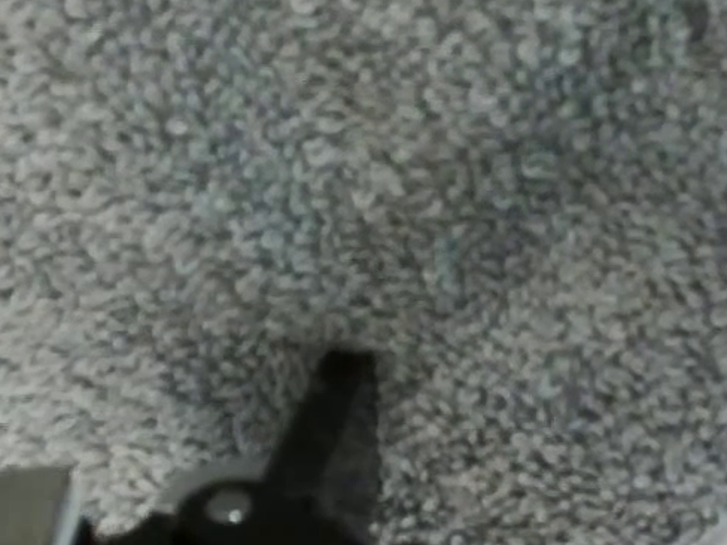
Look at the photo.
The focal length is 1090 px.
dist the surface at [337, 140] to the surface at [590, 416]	5 centimeters.
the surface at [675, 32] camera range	14 centimeters.
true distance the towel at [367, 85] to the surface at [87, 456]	7 centimeters.
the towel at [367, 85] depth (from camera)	14 centimeters.
